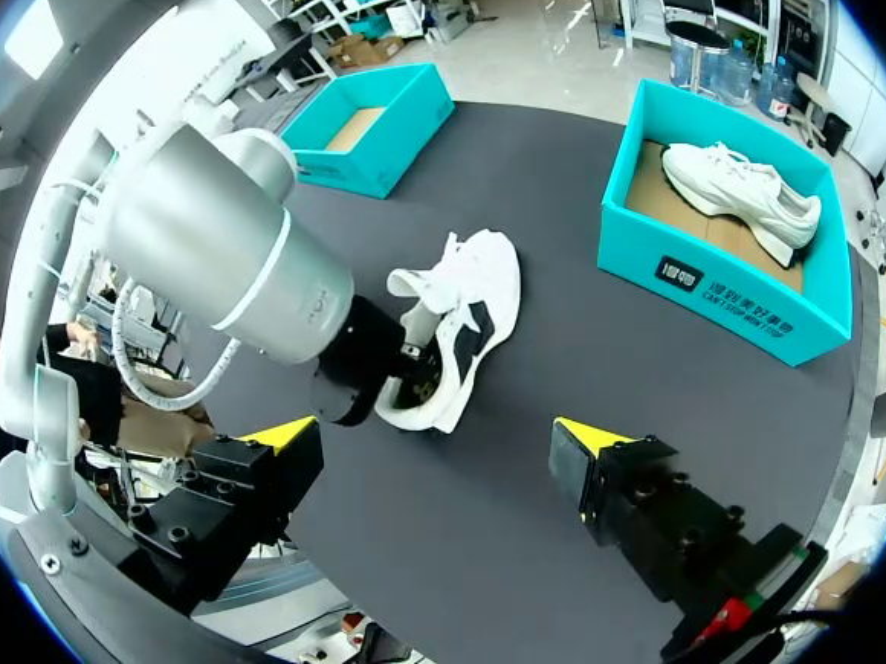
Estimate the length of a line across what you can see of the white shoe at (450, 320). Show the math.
True span ≈ 26.1 cm
Opposite edges: (439, 430), (459, 243)
Span in the image = √((459 − 439)² + (430 − 243)²) = 188 px
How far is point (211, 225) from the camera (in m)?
0.142
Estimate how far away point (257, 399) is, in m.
0.574
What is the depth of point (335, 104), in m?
0.763
